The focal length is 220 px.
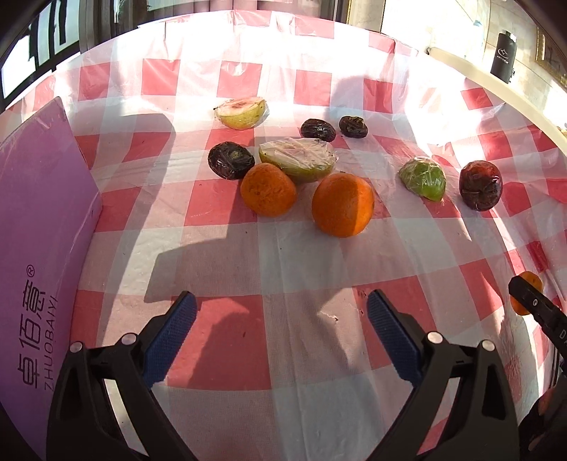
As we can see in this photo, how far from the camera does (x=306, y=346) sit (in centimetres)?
10.8

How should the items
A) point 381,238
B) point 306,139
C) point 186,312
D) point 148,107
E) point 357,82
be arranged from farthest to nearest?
point 357,82
point 148,107
point 306,139
point 381,238
point 186,312

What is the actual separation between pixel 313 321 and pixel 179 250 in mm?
100

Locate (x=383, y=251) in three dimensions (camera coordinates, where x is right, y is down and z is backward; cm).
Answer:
(7.5, 1.3, -15.1)

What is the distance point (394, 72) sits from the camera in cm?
24.6

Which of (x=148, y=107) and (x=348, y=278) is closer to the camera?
(x=348, y=278)

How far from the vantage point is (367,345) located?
108 millimetres

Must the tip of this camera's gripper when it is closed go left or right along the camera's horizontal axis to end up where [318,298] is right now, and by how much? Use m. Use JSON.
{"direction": "right", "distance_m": 0.022}

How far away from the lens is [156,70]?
0.623 ft

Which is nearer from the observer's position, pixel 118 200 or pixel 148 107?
pixel 118 200

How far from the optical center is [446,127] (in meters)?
0.27

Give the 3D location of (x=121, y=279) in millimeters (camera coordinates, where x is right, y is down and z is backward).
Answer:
(-113, 32, -120)

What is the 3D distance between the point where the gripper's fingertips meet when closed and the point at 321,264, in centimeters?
3.2

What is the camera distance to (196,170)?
0.646 ft

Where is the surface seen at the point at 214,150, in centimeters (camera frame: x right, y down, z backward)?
(-5.8, -7.0, -16.9)

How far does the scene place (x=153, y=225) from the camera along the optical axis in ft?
0.50

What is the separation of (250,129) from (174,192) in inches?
5.35

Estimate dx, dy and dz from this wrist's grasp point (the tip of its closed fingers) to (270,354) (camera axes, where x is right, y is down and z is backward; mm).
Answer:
(-6, 30, 27)

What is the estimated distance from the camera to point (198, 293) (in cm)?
12.2

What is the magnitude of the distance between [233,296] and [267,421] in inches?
2.97

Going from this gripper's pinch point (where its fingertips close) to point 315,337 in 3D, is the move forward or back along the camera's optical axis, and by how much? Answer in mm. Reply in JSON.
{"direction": "back", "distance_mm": 19}

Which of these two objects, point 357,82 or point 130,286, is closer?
point 130,286

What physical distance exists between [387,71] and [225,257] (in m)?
0.36

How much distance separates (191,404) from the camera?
8.1 cm

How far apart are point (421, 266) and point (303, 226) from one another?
0.326 ft

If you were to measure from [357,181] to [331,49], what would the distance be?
245 millimetres

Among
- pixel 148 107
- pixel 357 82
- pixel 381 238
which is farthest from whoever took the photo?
pixel 357 82
